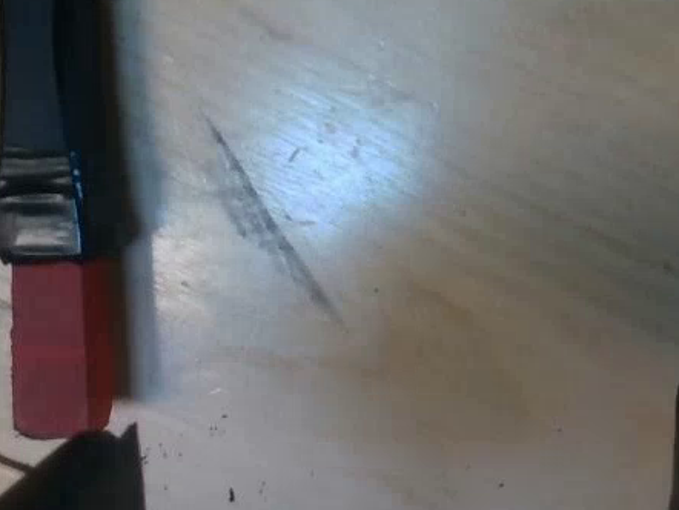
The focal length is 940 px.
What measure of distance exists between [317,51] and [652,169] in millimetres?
94

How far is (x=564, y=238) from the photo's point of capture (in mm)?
251

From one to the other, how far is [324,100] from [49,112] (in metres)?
0.070

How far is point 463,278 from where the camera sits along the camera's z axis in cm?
25.5

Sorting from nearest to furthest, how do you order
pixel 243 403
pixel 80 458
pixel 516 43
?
pixel 80 458, pixel 516 43, pixel 243 403

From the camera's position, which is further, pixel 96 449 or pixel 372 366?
pixel 372 366

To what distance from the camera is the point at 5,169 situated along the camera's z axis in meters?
0.241

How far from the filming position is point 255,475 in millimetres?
270

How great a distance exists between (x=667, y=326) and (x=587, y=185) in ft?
0.145

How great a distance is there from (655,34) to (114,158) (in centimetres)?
14.8

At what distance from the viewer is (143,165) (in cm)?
26.2

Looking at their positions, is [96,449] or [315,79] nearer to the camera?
[96,449]

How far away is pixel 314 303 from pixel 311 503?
58 millimetres

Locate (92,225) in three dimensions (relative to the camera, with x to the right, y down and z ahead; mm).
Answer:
(-63, -8, 243)

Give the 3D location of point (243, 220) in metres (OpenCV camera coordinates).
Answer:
(-0.027, -0.010, 0.261)

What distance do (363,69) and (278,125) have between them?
0.027m

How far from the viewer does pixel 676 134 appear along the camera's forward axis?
0.798 feet

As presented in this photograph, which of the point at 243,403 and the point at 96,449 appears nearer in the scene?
the point at 96,449

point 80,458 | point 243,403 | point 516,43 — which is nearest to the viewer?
point 80,458

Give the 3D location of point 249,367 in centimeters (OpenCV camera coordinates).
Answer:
(-2.5, 3.2, 26.6)

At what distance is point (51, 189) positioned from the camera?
0.240 meters

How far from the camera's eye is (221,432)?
270 millimetres

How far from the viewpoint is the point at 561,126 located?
9.71 inches
